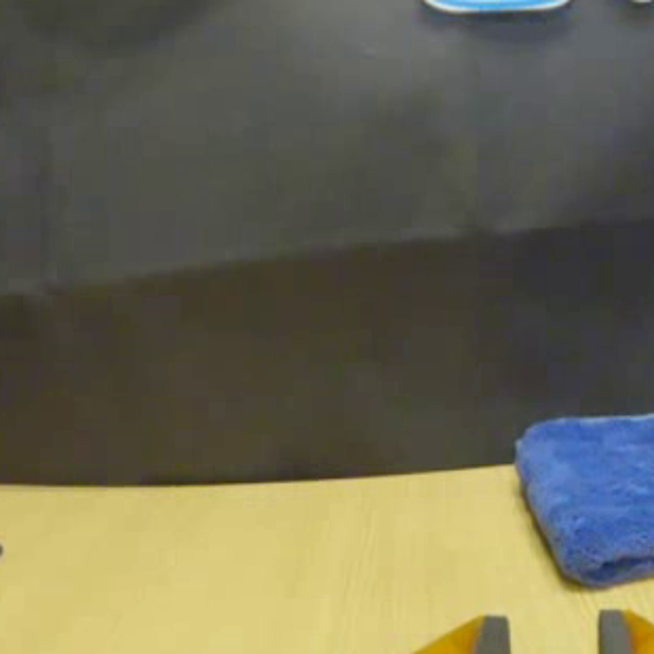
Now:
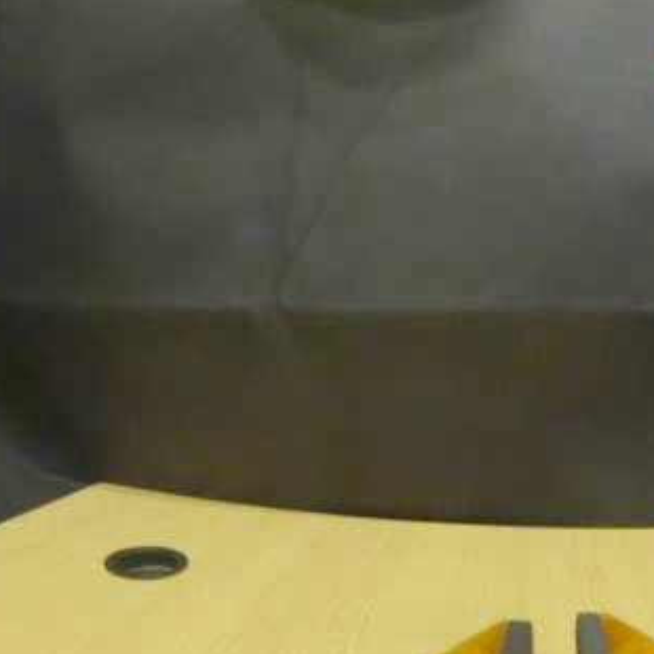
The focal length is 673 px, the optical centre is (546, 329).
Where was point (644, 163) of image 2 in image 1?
[399, 84]
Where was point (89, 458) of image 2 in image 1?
out of view
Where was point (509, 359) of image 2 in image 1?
[276, 309]
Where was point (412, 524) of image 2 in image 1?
[217, 490]
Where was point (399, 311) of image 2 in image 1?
[162, 273]
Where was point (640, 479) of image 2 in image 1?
[436, 421]
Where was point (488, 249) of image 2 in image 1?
[239, 197]
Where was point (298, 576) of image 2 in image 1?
[96, 558]
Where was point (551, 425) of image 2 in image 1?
[331, 373]
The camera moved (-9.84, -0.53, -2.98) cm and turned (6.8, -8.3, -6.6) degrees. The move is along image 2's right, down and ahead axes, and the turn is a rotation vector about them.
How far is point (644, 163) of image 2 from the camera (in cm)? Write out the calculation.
Match in image 1: (399, 84)
Lens distortion: too large to triangulate
Estimated depth ≈ 52.0 cm
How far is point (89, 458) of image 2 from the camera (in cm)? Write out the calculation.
Match in image 1: out of view, so can't triangulate
Estimated depth ≈ 50.3 cm
